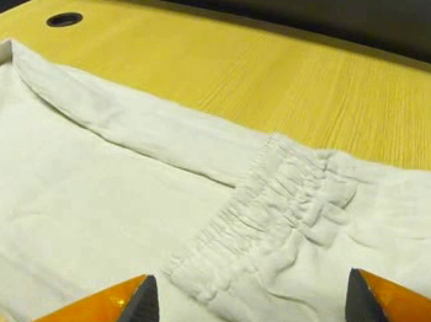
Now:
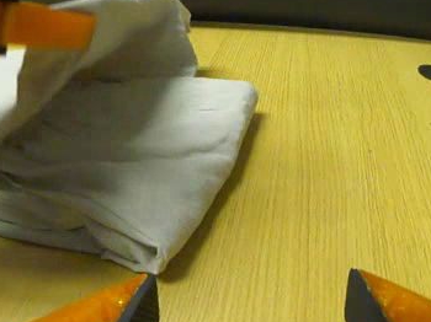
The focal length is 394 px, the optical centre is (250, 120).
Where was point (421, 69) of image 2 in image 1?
out of view
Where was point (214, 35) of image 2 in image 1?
out of view
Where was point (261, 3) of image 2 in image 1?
out of view
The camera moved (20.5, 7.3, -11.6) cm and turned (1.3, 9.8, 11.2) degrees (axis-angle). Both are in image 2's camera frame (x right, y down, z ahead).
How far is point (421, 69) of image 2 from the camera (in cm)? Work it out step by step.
In image 1: out of view, so can't triangulate
Depth by eye ~ 53.4 cm
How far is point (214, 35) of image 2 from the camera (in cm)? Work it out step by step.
In image 1: out of view, so can't triangulate
Depth by eye ~ 63.0 cm
